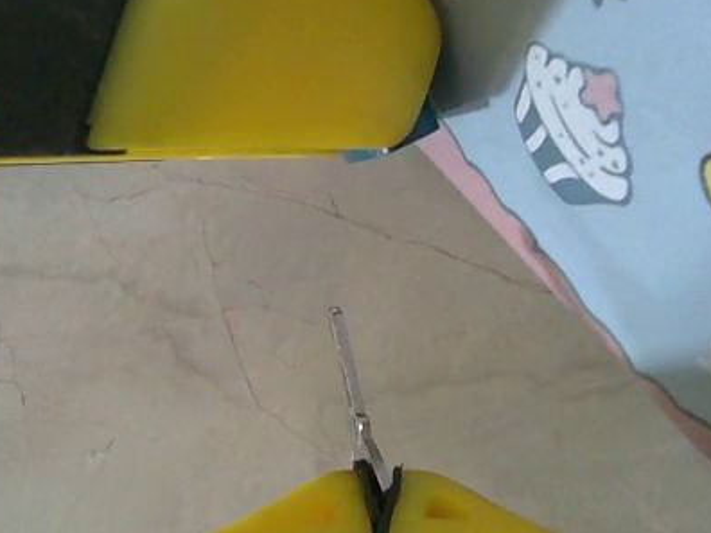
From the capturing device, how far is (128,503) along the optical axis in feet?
0.59

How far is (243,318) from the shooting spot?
18.3 centimetres

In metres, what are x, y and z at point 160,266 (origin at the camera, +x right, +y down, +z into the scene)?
(-0.057, 0.000, 0.206)

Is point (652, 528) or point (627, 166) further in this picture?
point (652, 528)

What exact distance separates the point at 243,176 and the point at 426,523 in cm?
14.2

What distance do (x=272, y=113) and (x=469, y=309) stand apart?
0.10m

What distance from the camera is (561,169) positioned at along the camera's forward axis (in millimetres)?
73

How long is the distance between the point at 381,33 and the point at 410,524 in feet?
0.17

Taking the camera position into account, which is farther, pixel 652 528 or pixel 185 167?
pixel 185 167

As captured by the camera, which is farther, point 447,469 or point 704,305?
point 447,469

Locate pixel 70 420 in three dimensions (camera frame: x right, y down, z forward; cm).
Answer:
(-8.0, 4.4, 20.1)

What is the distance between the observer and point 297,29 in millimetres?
60

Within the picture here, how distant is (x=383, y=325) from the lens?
161 mm

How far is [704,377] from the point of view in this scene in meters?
0.07

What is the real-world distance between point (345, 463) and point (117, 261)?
0.10 metres

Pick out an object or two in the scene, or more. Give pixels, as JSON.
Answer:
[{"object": "key", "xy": [352, 388]}]

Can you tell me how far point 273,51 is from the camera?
0.06 meters

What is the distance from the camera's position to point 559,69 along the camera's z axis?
6.6 centimetres
